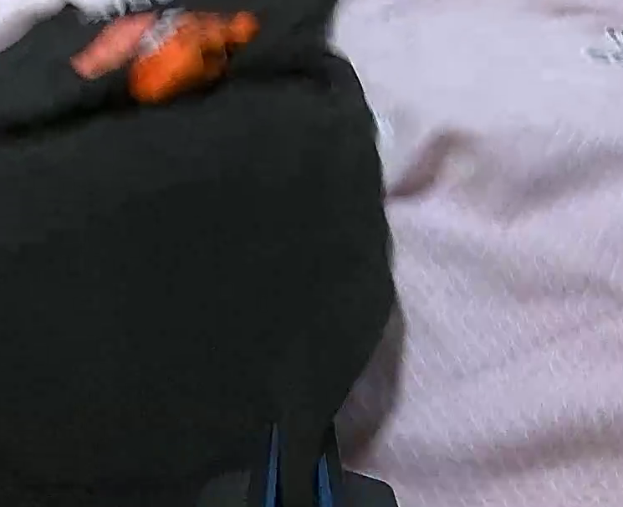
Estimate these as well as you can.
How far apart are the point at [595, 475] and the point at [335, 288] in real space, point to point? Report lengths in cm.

9.8 centimetres.

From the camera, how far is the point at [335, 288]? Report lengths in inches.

6.2 inches.

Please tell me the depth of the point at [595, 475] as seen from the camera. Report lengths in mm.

121 millimetres.

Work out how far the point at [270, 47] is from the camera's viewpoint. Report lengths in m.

0.294 metres.

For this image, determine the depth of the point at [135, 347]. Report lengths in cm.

15.0 centimetres.

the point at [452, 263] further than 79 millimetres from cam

Yes.

